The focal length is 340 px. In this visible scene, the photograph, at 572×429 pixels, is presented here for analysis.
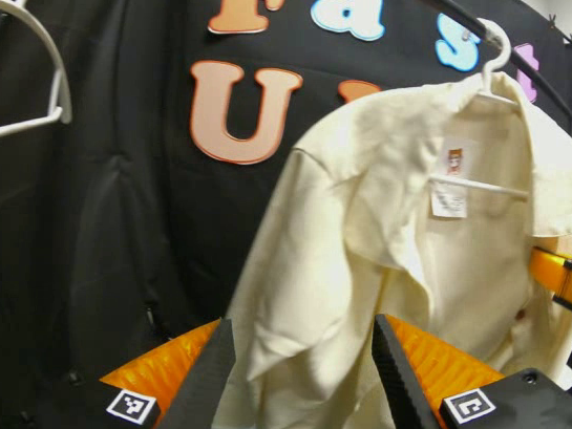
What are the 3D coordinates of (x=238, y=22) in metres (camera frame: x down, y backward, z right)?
(-0.588, -0.768, -0.138)

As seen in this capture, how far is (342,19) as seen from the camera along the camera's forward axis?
761 mm

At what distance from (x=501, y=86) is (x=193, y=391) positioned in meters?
0.353

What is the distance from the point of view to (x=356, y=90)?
2.673ft

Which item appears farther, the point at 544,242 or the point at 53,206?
the point at 53,206

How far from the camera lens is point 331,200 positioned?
0.894ft

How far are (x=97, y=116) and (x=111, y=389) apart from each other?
3.179ft

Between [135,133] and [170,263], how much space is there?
0.456m

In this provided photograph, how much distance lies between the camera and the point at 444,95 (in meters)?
0.248

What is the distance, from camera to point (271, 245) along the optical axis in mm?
315

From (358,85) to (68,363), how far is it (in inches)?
50.65

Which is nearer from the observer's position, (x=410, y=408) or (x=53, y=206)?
(x=410, y=408)

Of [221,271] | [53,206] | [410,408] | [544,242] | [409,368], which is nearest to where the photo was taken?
[410,408]

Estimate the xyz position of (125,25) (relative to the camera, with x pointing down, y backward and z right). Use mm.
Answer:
(-629, -778, -505)

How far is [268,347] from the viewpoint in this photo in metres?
0.279

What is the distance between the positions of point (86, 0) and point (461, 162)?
992 mm

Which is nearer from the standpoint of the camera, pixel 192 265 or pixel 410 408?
pixel 410 408

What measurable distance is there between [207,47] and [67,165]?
529 millimetres

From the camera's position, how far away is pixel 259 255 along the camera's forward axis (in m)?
0.330

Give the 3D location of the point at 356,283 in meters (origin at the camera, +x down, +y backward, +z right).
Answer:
(0.072, -0.294, 0.063)

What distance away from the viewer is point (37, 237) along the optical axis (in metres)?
0.697

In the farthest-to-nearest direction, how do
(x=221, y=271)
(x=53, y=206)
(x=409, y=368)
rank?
(x=221, y=271)
(x=53, y=206)
(x=409, y=368)

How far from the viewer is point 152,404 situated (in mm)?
74
